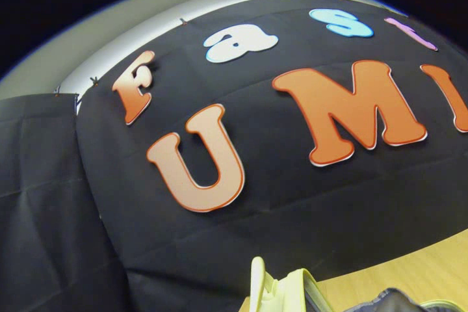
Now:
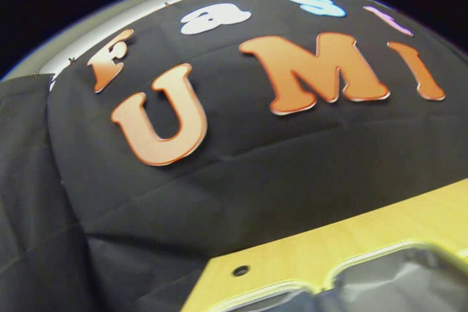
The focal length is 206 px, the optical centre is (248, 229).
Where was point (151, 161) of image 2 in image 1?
[191, 207]
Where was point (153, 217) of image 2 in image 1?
[193, 258]
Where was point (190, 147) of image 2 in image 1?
[229, 197]
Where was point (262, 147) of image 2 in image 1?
[300, 198]
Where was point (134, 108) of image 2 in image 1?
[169, 149]
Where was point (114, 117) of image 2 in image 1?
[149, 157]
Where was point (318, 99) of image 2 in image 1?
[357, 146]
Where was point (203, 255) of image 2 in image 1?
[239, 293]
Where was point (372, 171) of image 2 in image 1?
[404, 218]
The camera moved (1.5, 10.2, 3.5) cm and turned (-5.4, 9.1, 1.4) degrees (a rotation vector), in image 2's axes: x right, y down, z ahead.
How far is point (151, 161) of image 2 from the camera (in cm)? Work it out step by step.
In image 1: (191, 207)
Lens distortion: too large to triangulate
Depth ≈ 56.1 cm
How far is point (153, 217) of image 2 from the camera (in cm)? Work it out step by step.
In image 1: (193, 258)
Lens distortion: too large to triangulate
Depth ≈ 62.5 cm
